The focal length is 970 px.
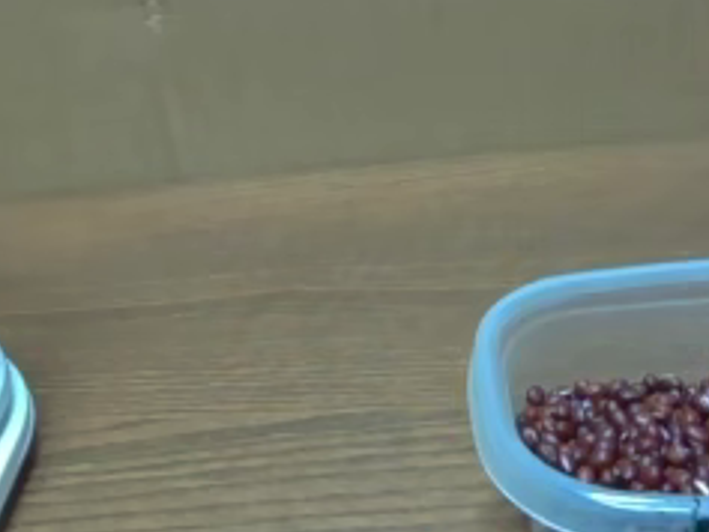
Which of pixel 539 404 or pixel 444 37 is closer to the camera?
pixel 539 404

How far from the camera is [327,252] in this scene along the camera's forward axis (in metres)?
0.535

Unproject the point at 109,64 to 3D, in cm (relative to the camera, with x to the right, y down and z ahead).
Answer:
(-15.9, -13.0, 60.6)

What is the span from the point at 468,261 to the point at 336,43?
0.172 metres

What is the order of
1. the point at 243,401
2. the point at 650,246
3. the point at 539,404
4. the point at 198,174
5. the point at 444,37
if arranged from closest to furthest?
the point at 539,404 < the point at 243,401 < the point at 650,246 < the point at 444,37 < the point at 198,174

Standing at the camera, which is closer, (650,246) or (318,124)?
(650,246)

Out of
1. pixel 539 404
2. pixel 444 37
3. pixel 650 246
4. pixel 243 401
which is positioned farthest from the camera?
pixel 444 37

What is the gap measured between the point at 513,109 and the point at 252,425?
0.965ft

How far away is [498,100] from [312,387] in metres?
0.258

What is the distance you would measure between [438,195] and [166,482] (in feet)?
0.871

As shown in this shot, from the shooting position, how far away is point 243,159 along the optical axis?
0.634m

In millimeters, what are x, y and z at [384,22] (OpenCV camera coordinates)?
(16, -147, 589)

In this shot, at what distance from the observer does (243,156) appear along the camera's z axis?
633mm

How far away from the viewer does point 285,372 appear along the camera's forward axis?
44.3cm

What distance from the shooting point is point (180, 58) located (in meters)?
0.603

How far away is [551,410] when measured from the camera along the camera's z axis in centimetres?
34.0

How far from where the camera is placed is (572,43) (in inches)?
23.29

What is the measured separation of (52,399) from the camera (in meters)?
0.440

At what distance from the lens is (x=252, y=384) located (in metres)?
0.438

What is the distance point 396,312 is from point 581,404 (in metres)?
0.149

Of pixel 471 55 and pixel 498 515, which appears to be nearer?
pixel 498 515

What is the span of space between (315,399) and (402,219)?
16.7 centimetres

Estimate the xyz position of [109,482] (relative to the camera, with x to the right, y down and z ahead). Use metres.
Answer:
(-0.100, 0.088, 0.387)
